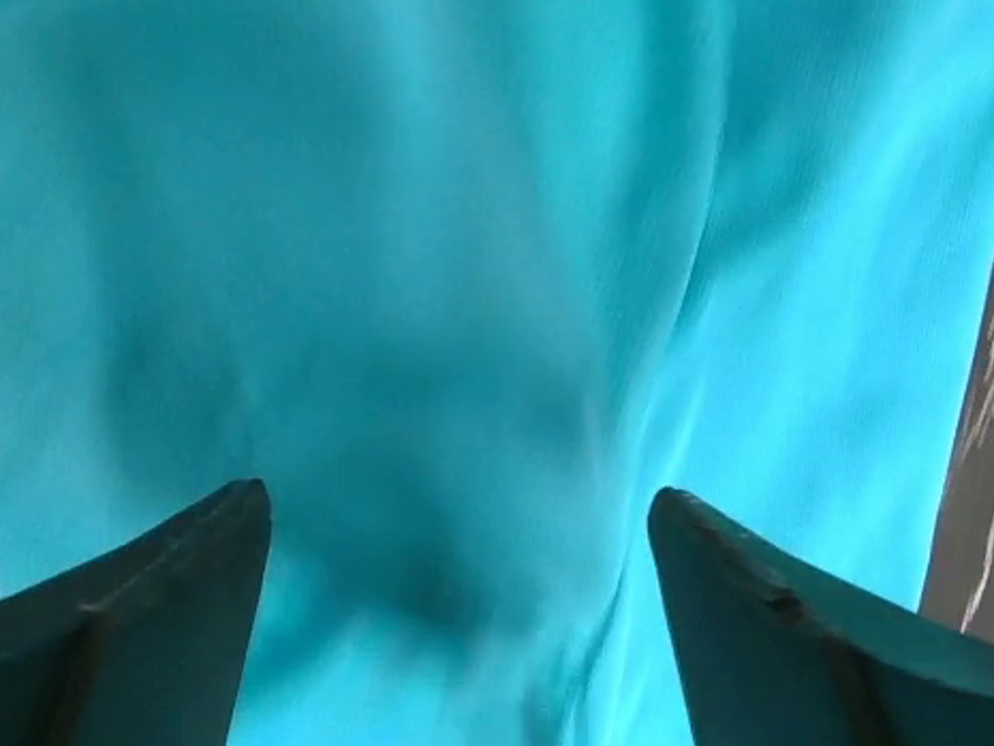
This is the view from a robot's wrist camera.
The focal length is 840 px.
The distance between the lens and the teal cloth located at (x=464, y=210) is 151 millimetres.
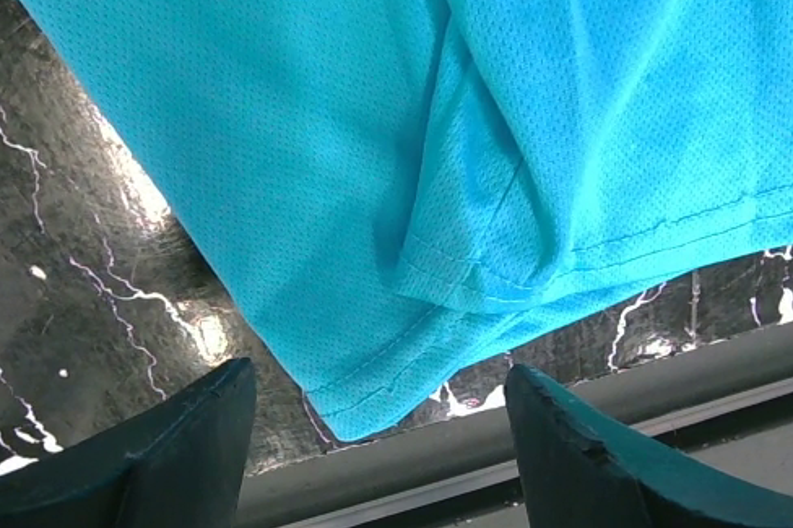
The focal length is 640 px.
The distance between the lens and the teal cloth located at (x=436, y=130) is 144 millimetres.
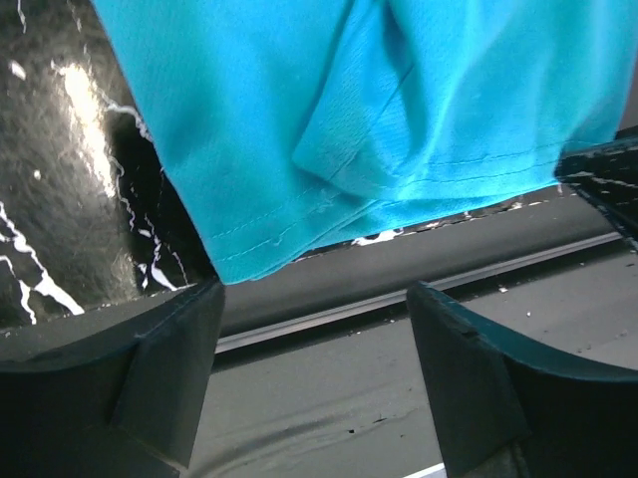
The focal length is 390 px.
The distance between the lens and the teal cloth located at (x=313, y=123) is 125 millimetres.
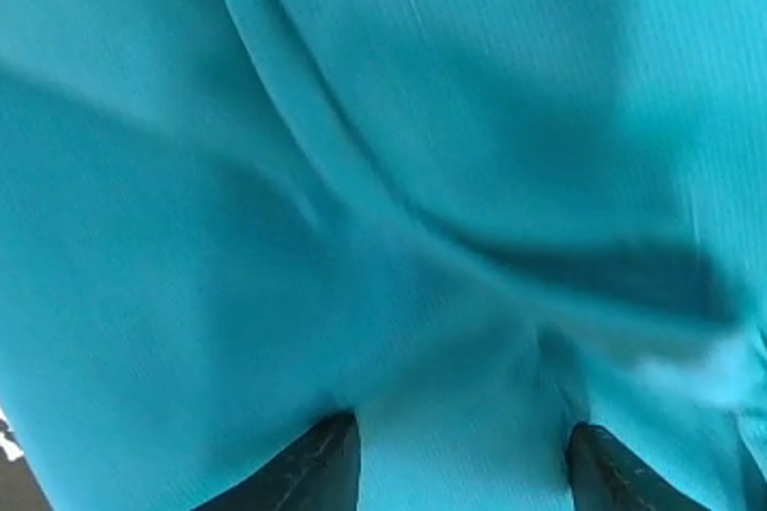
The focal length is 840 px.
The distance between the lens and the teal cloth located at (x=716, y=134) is 121 millimetres.
